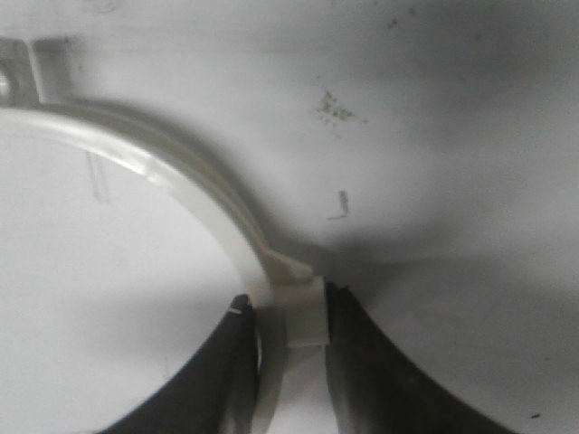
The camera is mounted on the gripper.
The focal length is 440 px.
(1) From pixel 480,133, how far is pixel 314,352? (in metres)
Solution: about 0.078 metres
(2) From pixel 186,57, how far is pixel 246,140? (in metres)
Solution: about 0.026 metres
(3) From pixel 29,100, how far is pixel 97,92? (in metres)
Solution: about 0.016 metres
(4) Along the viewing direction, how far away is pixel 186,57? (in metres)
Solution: about 0.118 metres
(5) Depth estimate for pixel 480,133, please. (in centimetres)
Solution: about 11.8 centimetres
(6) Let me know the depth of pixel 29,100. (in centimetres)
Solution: about 11.2 centimetres
